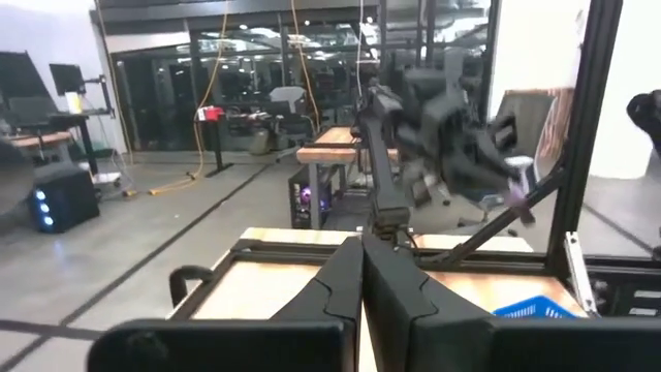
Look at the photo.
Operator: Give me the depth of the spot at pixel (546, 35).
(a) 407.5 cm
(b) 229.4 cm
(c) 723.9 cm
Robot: a
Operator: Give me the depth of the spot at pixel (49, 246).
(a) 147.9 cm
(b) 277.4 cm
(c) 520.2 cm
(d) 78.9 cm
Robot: b
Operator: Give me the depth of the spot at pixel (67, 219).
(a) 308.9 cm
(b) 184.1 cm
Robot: a
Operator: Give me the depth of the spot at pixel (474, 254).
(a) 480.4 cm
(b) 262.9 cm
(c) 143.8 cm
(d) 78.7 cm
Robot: d
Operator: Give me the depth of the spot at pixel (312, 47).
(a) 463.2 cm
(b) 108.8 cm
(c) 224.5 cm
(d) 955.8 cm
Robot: a
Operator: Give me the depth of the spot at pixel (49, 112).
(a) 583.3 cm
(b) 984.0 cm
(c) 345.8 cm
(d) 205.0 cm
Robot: c
